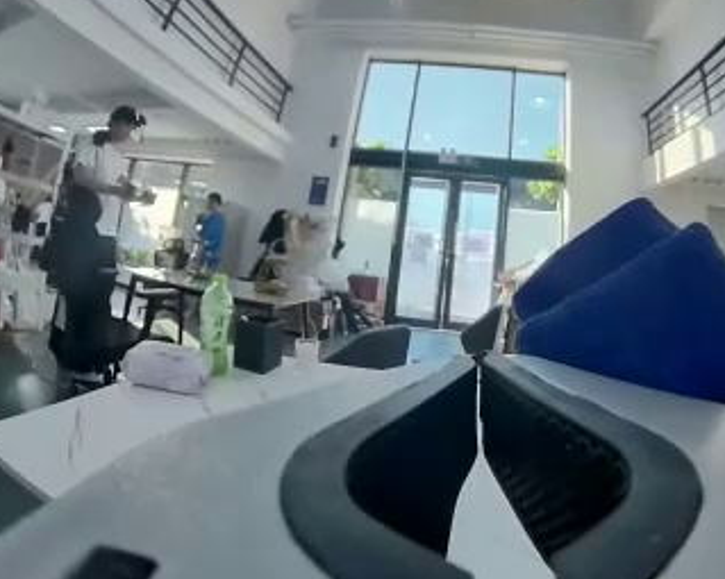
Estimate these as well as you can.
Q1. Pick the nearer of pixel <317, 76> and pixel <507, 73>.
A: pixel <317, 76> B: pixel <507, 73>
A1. B

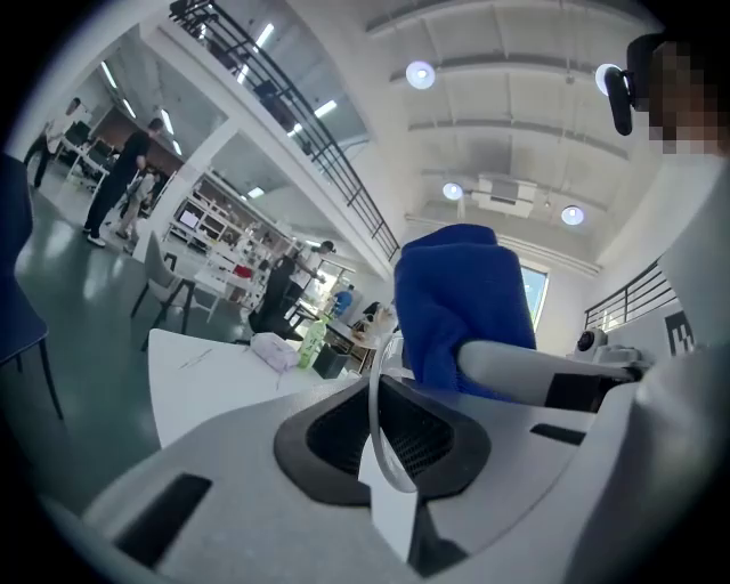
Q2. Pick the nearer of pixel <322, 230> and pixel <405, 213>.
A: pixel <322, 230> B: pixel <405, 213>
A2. A

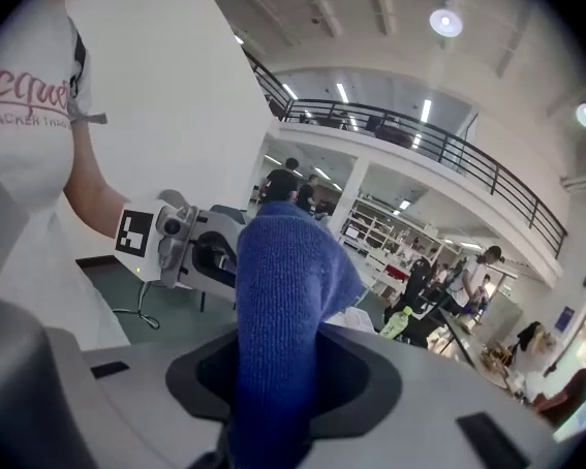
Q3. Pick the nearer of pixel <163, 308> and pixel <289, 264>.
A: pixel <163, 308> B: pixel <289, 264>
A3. B

